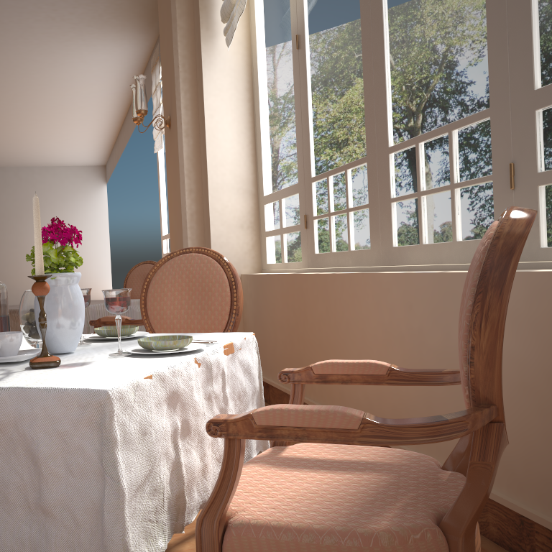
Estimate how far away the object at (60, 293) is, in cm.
140.0
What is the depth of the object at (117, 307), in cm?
131.1
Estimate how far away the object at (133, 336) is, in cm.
167.9
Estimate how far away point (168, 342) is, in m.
1.34
